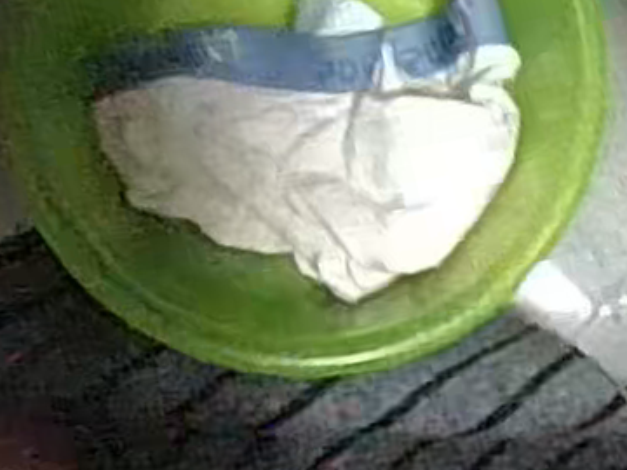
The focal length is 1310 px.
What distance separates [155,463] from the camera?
657mm

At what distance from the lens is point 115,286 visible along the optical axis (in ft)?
1.982

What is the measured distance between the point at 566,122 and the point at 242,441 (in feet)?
0.746

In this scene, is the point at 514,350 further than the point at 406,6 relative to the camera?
No

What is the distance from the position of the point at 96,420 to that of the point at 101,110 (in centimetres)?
15.9

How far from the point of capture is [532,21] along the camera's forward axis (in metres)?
0.664

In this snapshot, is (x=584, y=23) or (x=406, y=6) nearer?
(x=584, y=23)

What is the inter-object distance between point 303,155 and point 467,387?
0.465 feet

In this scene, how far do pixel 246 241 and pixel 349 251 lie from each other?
6.8 centimetres

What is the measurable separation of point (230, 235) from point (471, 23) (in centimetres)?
16.9

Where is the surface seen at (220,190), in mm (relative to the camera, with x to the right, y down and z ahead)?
(-48, -23, 682)

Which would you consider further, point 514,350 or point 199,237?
point 199,237

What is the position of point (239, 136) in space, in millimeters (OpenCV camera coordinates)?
(-37, -50, 665)

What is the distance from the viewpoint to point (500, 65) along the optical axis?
676mm

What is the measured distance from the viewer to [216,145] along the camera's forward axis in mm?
670

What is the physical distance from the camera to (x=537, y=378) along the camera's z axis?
62.6 centimetres

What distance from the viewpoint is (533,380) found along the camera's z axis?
626mm

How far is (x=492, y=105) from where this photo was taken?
65.6cm

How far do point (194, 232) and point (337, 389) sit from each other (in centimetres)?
12.0

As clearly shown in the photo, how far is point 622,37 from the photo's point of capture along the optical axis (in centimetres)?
73.2

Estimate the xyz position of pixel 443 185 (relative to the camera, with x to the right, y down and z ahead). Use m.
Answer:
(0.064, -0.025, 0.648)
